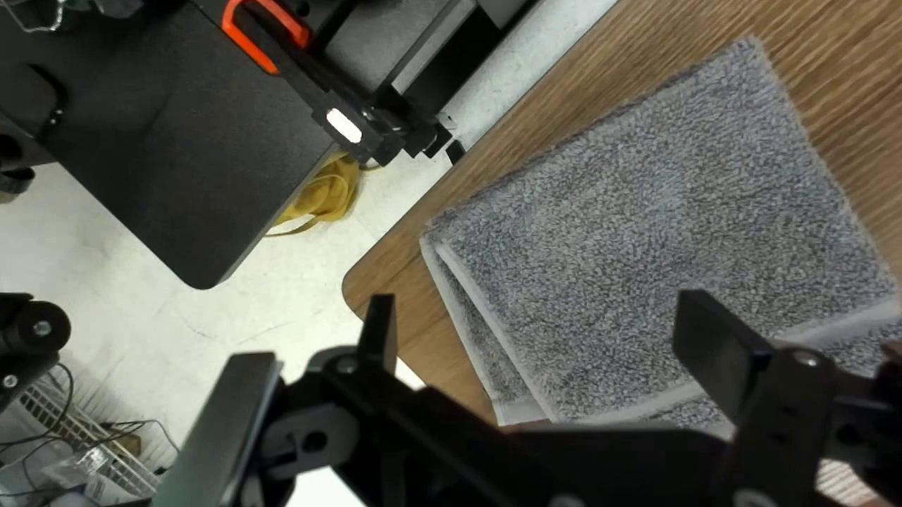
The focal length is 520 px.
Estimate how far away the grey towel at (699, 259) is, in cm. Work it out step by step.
Real size ≈ 17.6 cm
Opposite edges: (515, 366), (837, 181)
Size in the image = √((837 - 515)² + (366 - 181)²) = 371 px
Distance from the camera = focal length · real size / size in the image = 520 · 17.6 / 371 = 24.7 cm
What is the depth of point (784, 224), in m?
0.24
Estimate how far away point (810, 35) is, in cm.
22.5
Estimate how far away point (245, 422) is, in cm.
9.4
